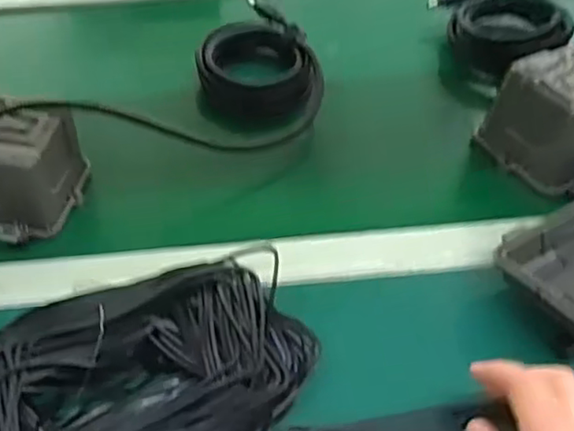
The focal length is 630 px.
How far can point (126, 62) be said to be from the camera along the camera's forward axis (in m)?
0.87

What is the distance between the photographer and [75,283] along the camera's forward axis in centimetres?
47.5

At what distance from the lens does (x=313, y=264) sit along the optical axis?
0.52 meters

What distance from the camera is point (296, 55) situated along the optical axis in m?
0.66

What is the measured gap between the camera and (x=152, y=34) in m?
0.86

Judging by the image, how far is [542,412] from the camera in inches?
14.51

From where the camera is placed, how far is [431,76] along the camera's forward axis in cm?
77.3

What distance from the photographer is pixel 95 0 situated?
815 mm

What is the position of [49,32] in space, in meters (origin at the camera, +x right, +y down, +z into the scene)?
(-0.318, -0.244, 0.811)

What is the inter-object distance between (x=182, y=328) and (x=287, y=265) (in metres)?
0.13

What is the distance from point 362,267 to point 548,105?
20.2cm

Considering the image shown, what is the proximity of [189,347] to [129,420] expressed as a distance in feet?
0.20

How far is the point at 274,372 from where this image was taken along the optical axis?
0.39 m

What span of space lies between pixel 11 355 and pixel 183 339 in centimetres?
11.1

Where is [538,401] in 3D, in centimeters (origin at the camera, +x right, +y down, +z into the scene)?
(13.6, 10.5, 37.4)

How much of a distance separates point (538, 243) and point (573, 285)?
0.126ft

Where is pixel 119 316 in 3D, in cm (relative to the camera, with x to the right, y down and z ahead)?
(-11.3, 6.8, 40.5)
